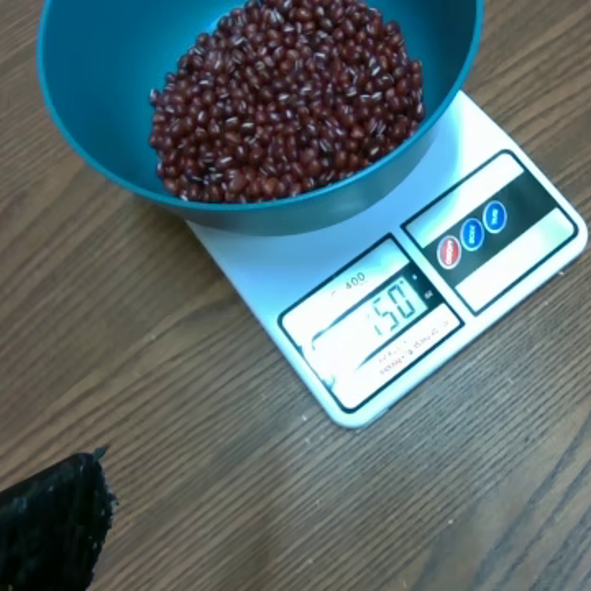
1. Which way is the bowl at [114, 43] from the gripper, left or right?
left
2. Are my fingertips within 30 cm of the scale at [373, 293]? Reply YES or NO.
YES.
3. Could you estimate how far the bowl is from the camera, in centimeters? Leave out the unit.
23
